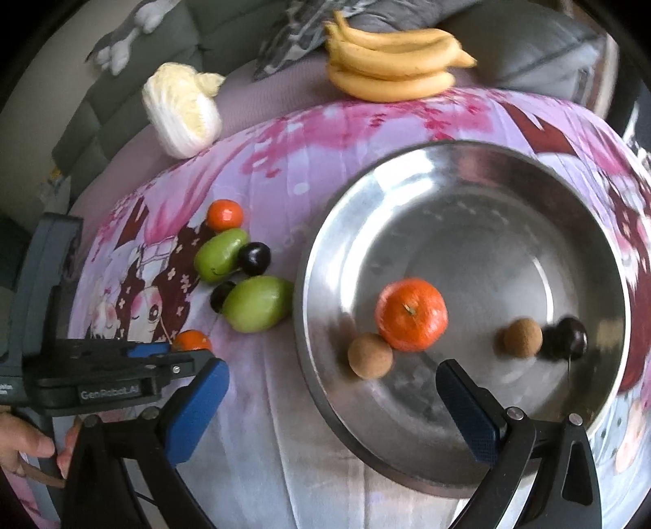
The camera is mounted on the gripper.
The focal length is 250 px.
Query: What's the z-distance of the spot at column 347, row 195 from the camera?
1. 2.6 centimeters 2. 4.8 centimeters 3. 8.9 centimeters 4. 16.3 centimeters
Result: 4
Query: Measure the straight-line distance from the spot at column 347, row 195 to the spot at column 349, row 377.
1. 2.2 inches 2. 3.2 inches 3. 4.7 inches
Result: 3
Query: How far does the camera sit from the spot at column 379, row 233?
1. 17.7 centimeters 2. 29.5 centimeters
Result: 1
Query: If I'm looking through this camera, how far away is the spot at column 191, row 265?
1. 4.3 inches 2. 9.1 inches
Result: 2
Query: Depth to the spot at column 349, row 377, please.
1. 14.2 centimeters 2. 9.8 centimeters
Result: 1
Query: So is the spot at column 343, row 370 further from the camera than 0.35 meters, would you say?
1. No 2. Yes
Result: 1
